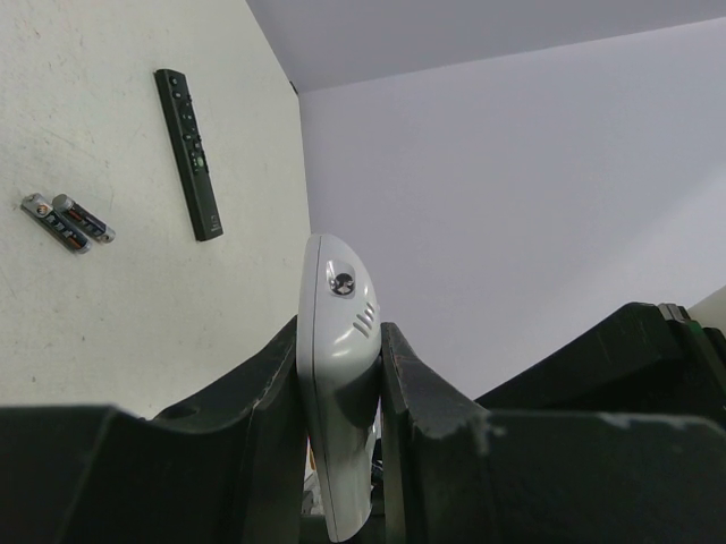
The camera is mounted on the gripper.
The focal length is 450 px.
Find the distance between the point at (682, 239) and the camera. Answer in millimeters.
786 mm
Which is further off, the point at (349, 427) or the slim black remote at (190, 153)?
The slim black remote at (190, 153)
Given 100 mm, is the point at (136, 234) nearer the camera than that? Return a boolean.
False
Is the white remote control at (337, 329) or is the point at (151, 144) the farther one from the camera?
The point at (151, 144)
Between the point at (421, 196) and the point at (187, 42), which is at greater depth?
The point at (421, 196)
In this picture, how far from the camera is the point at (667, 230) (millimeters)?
793 mm
